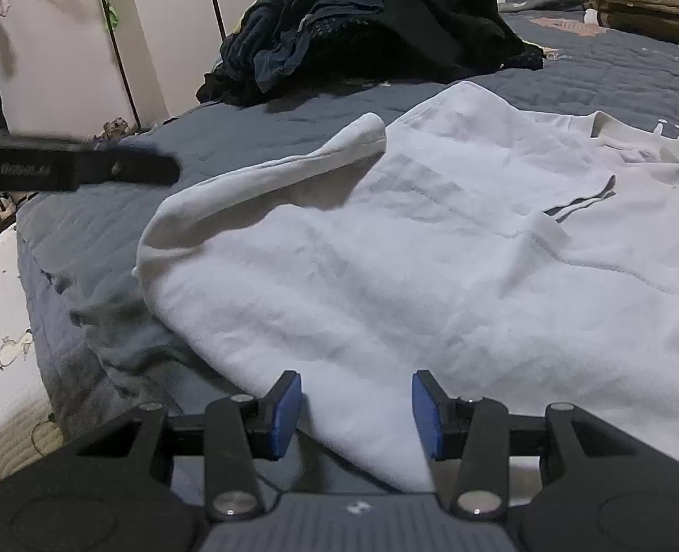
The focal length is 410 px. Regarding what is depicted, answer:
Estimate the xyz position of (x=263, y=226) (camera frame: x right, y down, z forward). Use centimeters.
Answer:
(-4.0, -2.6, 21.4)

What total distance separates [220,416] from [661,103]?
0.65 metres

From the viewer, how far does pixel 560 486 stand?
0.176 ft

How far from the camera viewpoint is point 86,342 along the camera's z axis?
273mm

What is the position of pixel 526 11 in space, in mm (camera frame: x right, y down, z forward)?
(683, -992, 1215)

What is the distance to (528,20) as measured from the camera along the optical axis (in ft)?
3.58

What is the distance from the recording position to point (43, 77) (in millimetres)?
1572

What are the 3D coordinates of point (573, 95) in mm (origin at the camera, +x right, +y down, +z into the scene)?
(309, -243, 455)

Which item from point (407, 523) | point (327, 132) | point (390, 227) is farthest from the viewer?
point (327, 132)

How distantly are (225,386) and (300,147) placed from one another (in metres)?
0.30

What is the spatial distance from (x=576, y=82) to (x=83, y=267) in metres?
0.66

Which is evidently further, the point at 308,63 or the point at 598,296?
the point at 308,63

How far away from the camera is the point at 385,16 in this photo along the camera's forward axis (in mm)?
527

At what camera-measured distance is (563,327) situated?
0.573 feet

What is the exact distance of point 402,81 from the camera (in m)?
0.57

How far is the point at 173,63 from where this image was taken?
169.2 centimetres

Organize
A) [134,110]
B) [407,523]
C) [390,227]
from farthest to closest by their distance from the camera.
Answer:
[134,110]
[390,227]
[407,523]

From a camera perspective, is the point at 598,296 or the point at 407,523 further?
the point at 598,296

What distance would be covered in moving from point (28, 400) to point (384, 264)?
0.997 ft

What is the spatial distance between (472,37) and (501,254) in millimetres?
481

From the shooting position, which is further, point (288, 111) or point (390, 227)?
point (288, 111)

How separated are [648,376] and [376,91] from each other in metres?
0.53

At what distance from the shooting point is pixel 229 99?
2.154 feet
